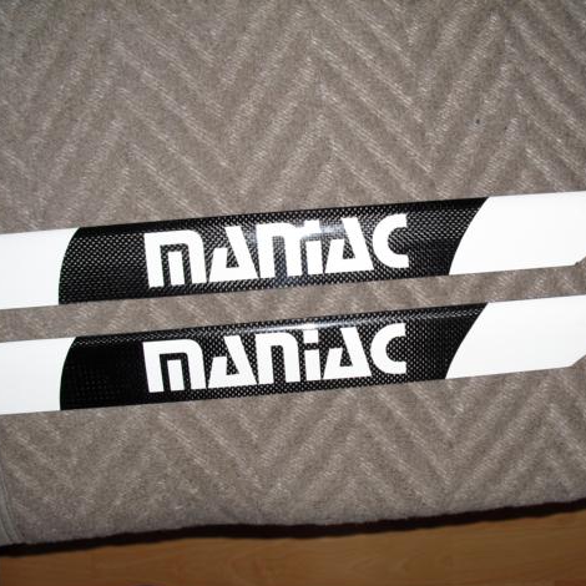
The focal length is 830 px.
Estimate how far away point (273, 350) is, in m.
0.659
